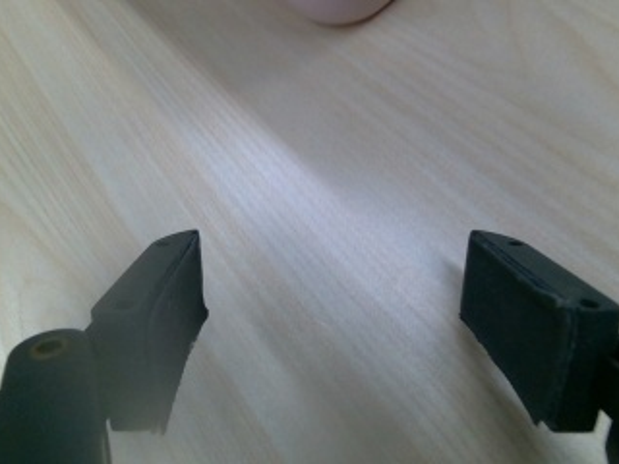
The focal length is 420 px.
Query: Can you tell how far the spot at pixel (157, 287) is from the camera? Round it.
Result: 3 inches
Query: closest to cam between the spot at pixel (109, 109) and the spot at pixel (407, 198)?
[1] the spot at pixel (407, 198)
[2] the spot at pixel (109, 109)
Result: [1]
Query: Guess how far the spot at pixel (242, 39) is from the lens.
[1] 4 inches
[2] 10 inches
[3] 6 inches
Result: [3]
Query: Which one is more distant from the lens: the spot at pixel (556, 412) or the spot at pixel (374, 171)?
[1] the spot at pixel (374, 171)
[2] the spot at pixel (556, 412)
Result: [1]
